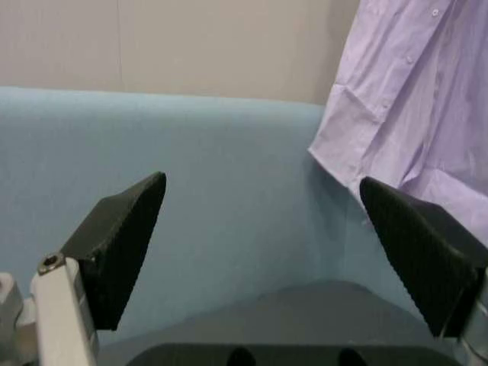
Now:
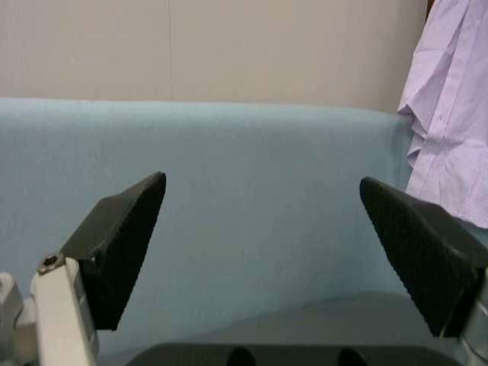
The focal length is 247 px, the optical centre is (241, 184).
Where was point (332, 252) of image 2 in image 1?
[282, 245]
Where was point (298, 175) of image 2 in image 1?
[248, 170]
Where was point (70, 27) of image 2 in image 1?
out of view
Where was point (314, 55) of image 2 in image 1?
[266, 51]
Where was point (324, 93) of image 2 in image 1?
[276, 89]
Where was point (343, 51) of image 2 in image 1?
[294, 49]
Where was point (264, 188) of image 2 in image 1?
[213, 183]
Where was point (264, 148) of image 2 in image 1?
[212, 143]
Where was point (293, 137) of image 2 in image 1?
[242, 132]
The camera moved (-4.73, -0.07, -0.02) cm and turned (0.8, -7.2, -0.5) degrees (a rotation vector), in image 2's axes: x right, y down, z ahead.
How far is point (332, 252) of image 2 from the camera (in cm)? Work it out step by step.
Match in image 1: (282, 245)
Lens distortion: small, but non-square pixels can throw off triangulation
Depth by eye ≈ 66.6 cm
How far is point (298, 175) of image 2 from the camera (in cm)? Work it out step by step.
Match in image 1: (248, 170)
Lens distortion: small
Without the rotation = (248, 170) rotated by (-0.8, 7.2, 0.5) degrees = (279, 174)
Disparity in x = 279 - 298 = -19 px
Pixels from centre = 279 - 241 = 38 px
Depth = (focal length · move right - pixels from centre · move ahead) / disparity = (247 · (-4.73) - 38 · (-0.02)) / (-19) = (-1168.31 - (-0.76)) / (-19) = -1167.55 / (-19) = 61.4 cm
